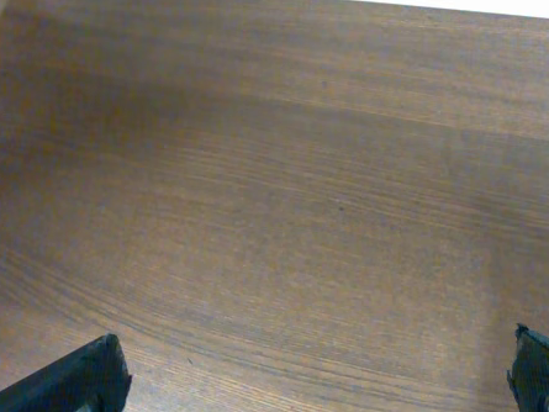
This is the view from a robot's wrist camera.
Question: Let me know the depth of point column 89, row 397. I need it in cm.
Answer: 8.4 cm

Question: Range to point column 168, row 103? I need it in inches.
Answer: 18.8 in

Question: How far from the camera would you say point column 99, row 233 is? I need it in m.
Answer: 0.439 m

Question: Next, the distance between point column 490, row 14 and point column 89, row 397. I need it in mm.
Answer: 496 mm

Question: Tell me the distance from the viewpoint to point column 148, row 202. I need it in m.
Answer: 0.437 m

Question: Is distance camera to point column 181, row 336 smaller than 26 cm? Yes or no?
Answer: No

